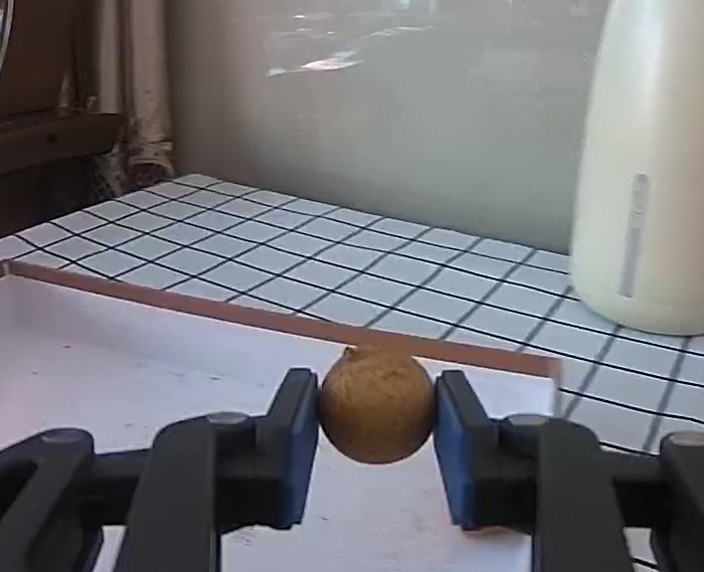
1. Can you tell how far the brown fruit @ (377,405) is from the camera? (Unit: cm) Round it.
13 cm
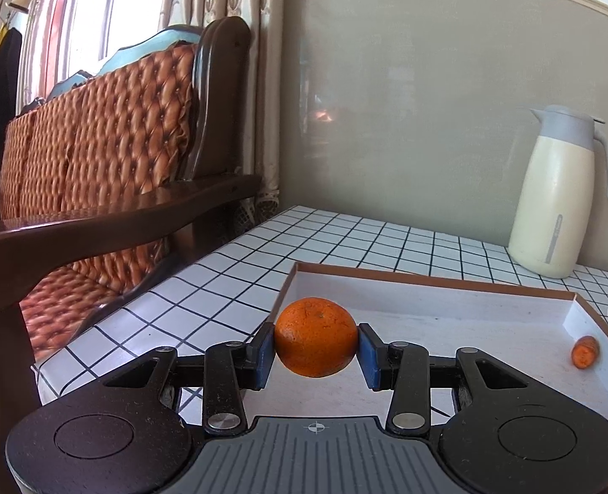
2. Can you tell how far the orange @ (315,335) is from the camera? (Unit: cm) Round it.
13 cm
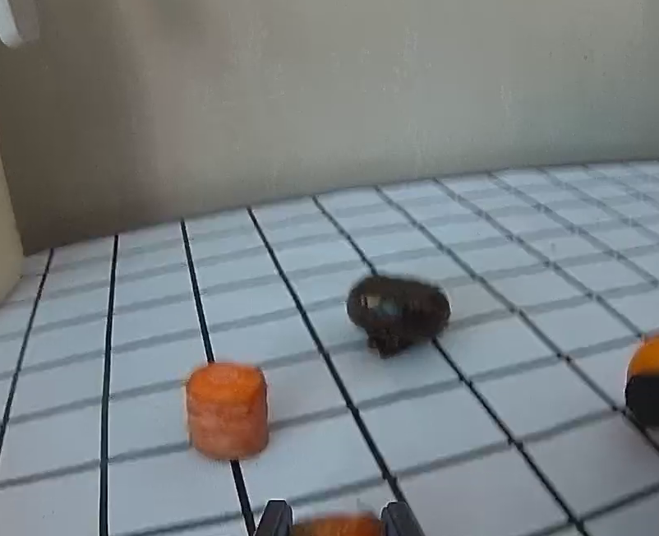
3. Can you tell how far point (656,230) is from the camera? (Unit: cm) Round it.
37 cm
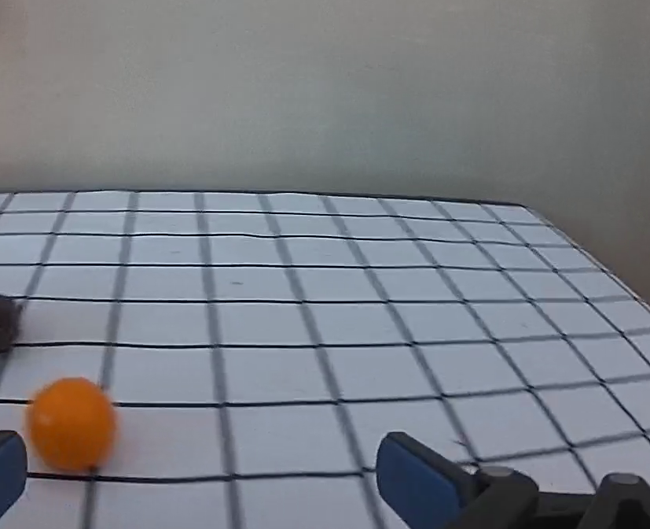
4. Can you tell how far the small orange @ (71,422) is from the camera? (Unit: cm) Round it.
17 cm
